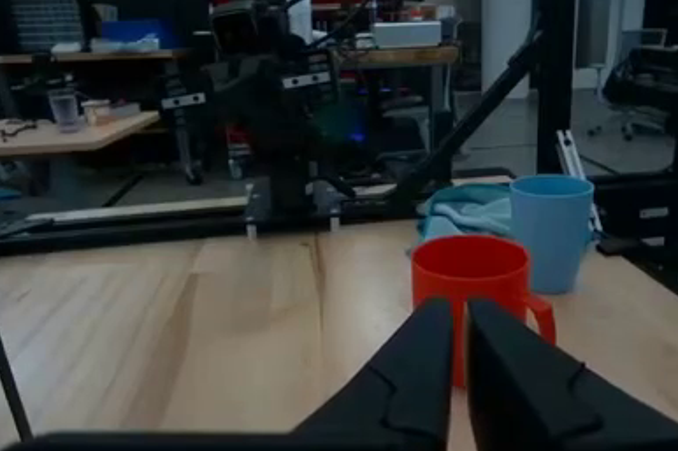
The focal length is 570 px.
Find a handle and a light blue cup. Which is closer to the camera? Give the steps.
Handle: pixel (541, 309), depth ≈ 36.1 cm
Light blue cup: pixel (554, 197), depth ≈ 50.8 cm
Depths: 36.1 < 50.8
Closer: handle
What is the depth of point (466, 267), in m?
0.454
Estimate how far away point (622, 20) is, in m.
4.225
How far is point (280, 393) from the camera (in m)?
0.416
